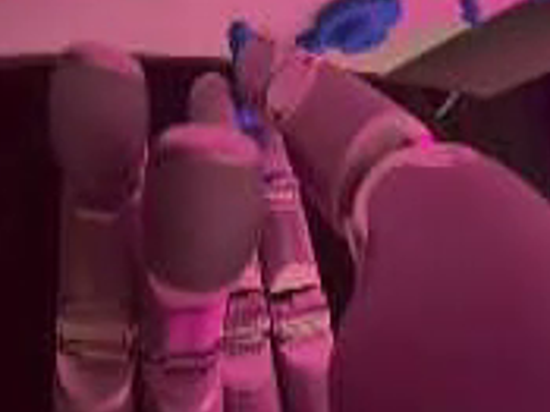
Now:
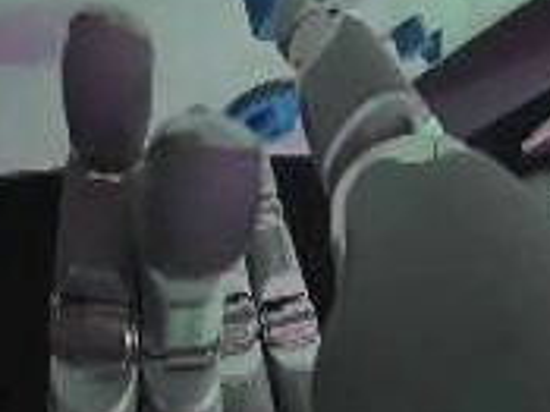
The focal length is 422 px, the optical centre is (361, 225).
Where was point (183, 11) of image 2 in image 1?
out of view
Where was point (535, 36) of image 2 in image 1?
out of view
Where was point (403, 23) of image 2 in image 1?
out of view
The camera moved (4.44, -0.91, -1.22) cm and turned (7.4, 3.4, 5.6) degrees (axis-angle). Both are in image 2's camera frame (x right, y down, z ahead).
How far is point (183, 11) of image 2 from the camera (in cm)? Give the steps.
Same point in image 1: out of view, so can't triangulate
Depth ≈ 16.9 cm
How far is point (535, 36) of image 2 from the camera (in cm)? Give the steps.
Same point in image 1: out of view, so can't triangulate
Depth ≈ 42.5 cm
